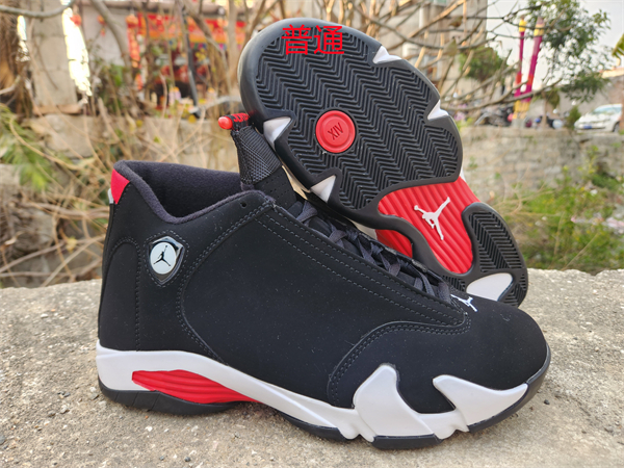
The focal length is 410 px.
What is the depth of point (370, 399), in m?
0.255
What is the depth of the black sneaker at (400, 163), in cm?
38.0
